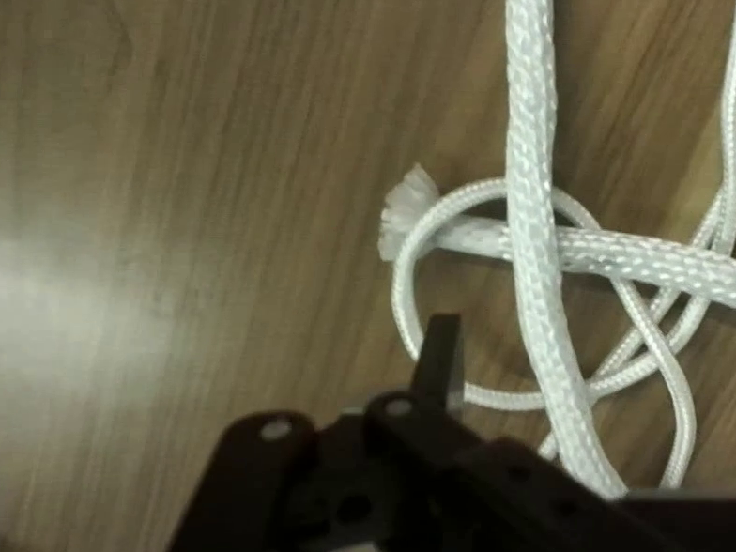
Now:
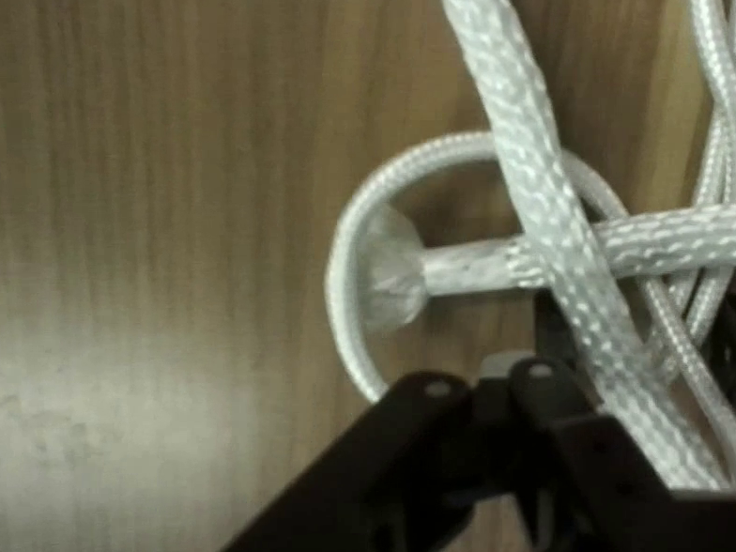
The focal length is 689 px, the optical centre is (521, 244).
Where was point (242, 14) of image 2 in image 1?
[417, 10]
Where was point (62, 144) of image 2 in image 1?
[250, 70]
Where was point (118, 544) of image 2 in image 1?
[194, 389]
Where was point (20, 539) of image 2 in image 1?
[115, 367]
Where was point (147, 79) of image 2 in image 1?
[331, 39]
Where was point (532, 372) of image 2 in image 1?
on the gripper
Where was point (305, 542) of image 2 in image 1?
on the gripper
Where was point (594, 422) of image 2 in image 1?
on the gripper
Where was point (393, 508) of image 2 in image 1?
on the gripper
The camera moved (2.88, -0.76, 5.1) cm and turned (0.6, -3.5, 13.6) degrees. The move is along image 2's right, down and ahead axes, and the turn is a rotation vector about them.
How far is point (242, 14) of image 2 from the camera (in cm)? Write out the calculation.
In image 1: (417, 10)
Lens distortion: small
Without the rotation = (417, 10) rotated by (-0.6, 3.5, -13.6) degrees = (409, 46)
Shift in x = 409 - 242 = 167 px
Pixels from centre = 409 - 521 = -112 px
Depth = (focal length * move right - pixels from centre * move ahead) / shift = (689 * 2.88 - (-112) * 5.1) / 167 = (1984.32 - (-571.2)) / 167 = 2555.52 / 167 = 15.3 cm
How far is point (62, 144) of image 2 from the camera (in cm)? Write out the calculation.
In image 1: (250, 70)
Lens distortion: small
Without the rotation = (250, 70) rotated by (-0.6, 3.5, -13.6) degrees = (266, 143)
Shift in x = 266 - 62 = 204 px
Pixels from centre = 266 - 521 = -255 px
Depth = (focal length * move right - pixels from centre * move ahead) / shift = (689 * 2.88 - (-255) * 5.1) / 204 = (1984.32 - (-1300.5)) / 204 = 3284.82 / 204 = 16.1 cm
